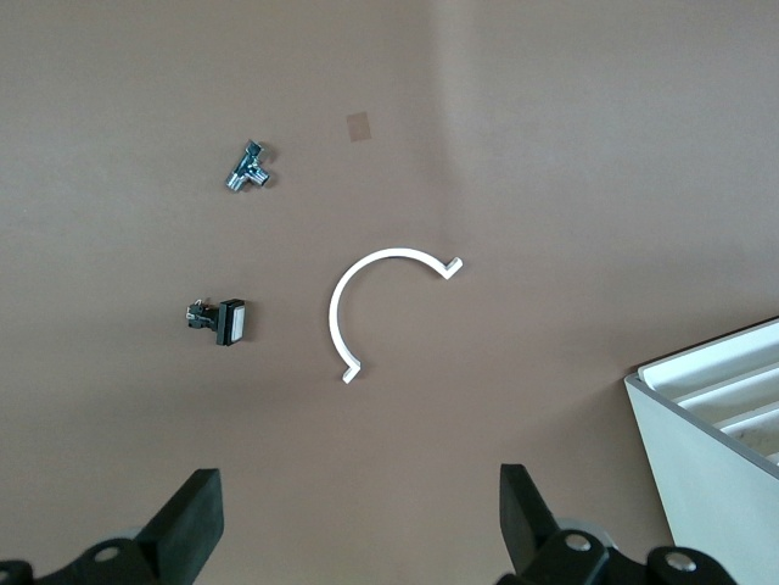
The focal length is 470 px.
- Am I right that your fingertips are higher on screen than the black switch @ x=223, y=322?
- No.
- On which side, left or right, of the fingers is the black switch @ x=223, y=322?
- Left.
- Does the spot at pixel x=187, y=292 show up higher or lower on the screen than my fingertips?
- Higher.
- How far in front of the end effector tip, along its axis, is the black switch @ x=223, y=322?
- Approx. 0.375 meters.
